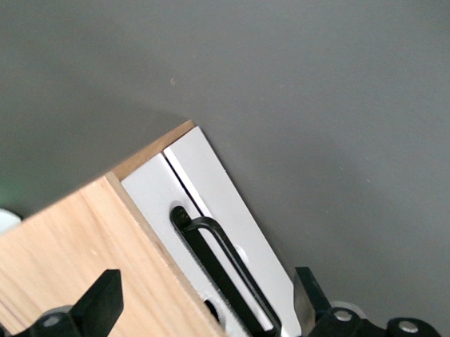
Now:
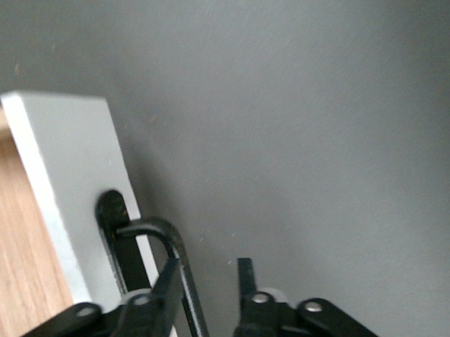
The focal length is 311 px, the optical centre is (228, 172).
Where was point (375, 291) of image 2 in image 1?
out of view
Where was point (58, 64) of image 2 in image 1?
[200, 72]
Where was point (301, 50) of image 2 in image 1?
out of view
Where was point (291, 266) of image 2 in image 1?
[422, 175]
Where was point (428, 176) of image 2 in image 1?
out of view
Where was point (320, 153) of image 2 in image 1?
[431, 75]
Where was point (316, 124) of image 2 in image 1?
[422, 51]
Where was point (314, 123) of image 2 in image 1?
[420, 51]
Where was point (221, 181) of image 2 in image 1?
[348, 123]
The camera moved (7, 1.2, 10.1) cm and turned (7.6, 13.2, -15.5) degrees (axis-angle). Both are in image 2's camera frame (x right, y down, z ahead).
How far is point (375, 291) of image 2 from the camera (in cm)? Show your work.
Match in image 1: out of view, so can't triangulate
Depth: about 32.6 cm
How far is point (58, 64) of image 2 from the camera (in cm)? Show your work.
Match in image 1: (200, 72)
Lens distortion: small
Corrected for the turn = (200, 72) rotated by (-7.6, -13.2, 15.5) degrees = (151, 99)
Parallax in x = 151 - 58 = 93 px
Pixels from centre = 151 - 228 = -77 px
Depth = (focal length * move right - pixels from centre * move ahead) / parallax = (311 * 7 - (-77) * 10.1) / 93 = (2177 - (-777.7)) / 93 = 2954.7 / 93 = 31.8 cm
